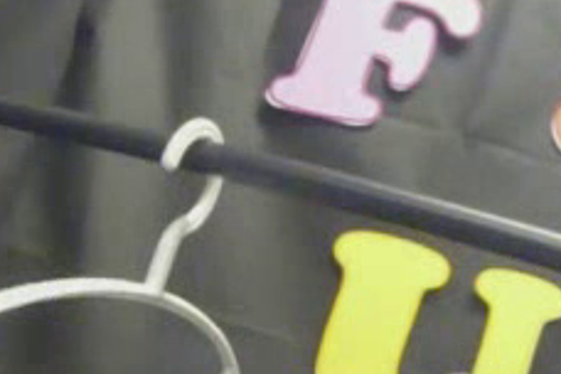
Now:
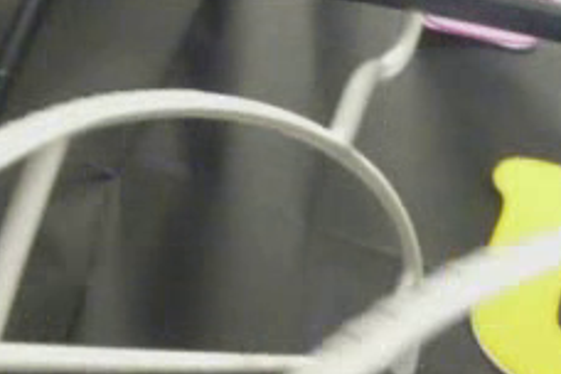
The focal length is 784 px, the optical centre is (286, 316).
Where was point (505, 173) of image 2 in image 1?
[345, 245]
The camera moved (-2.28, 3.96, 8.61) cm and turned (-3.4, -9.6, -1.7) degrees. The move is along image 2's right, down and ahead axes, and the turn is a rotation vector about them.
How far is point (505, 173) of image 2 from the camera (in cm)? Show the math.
In image 1: (345, 245)
Lens distortion: too large to triangulate
Depth ~ 101.0 cm
